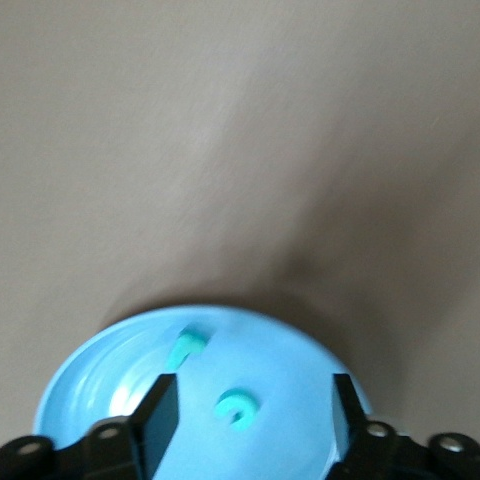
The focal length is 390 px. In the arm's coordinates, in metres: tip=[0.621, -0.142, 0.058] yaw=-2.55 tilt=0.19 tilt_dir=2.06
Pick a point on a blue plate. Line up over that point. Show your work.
Blue plate: pixel (286, 350)
Going straight down, the gripper lands at: (261, 331)
Offset right in the image: about 0.013 m
Offset up in the image: about -0.013 m
Image right, in the arm's axes = (cos(yaw), sin(yaw)) = (cos(-2.55), sin(-2.55)) = (-0.830, -0.558)
Image up, in the arm's axes = (-sin(yaw), cos(yaw)) = (0.558, -0.830)
Move = offset right * image right + offset up * image up = 0.013 * (-0.830, -0.558) + (-0.013) * (0.558, -0.830) = (-0.018, 0.004) m
New position = tip + move = (0.621, -0.142) + (-0.018, 0.004) = (0.603, -0.138) m
Distance to move = sqrt((-0.018)^2 + 0.004^2) = 0.018 m
Already lined up (within 0.02 m)? 0.018 < 0.02, so yes
